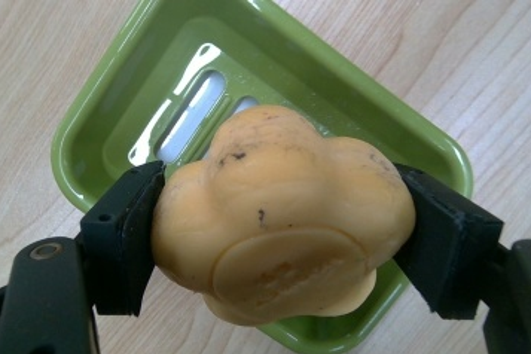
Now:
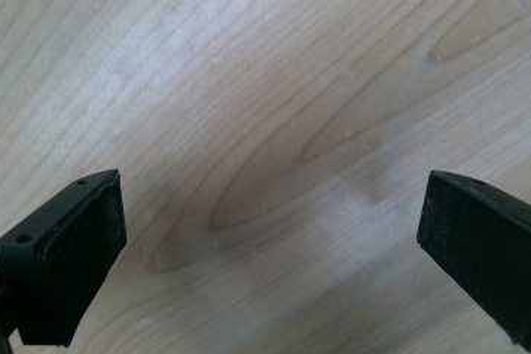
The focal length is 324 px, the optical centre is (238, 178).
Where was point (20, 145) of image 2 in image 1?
out of view
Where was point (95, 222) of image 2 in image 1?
on the gripper
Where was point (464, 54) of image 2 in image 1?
out of view
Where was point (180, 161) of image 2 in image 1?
out of view
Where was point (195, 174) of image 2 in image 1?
out of view
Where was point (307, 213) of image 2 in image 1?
out of view
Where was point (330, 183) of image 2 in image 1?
out of view
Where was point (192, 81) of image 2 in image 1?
out of view
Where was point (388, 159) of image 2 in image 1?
out of view
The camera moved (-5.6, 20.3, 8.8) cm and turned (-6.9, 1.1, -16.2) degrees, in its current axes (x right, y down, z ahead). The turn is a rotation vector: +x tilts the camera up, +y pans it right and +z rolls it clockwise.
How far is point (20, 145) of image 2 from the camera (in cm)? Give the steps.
In image 1: out of view, so can't triangulate
Estimated depth ≈ 11.2 cm
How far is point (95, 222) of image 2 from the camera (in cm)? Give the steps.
In image 1: it moves with the camera, so can't triangulate
Estimated depth ≈ 7.7 cm
